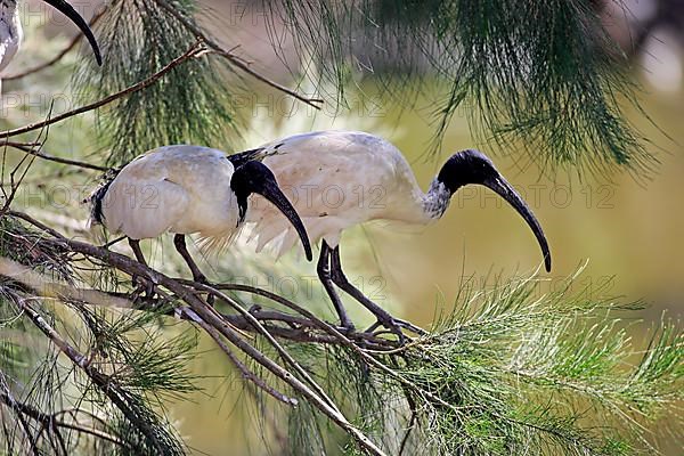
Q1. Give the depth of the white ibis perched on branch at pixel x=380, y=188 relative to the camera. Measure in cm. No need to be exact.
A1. Estimated at 266 centimetres.

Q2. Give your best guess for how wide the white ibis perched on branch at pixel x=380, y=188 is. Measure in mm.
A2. Roughly 286 millimetres.

